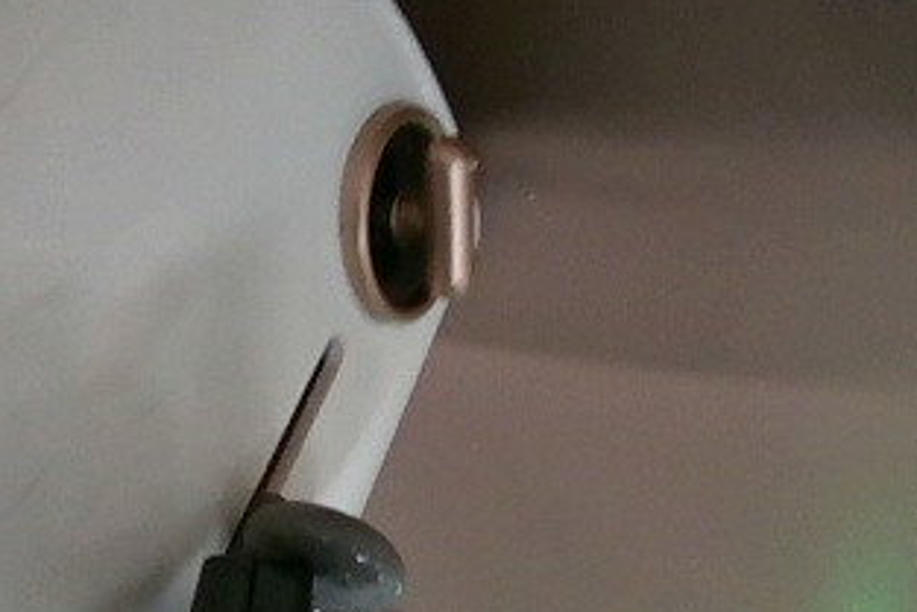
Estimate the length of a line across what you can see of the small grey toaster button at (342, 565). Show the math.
Physical span ≈ 2.3 cm
Edge pixels: (263, 509), (394, 601)
Apparent span = sqrt((394 - 263)^2 + (601 - 509)^2) = 160 px
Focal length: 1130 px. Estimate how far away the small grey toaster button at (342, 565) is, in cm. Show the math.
Depth = focal length * physical span / apparent span = 1130 * 2.3 / 160 = 16.2 cm
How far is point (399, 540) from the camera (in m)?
0.448
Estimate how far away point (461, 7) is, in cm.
22.0
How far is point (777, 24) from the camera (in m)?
0.195
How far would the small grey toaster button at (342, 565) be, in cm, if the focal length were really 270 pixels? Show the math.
Depth = focal length * physical span / apparent span = 270 * 2.3 / 160 = 3.9 cm
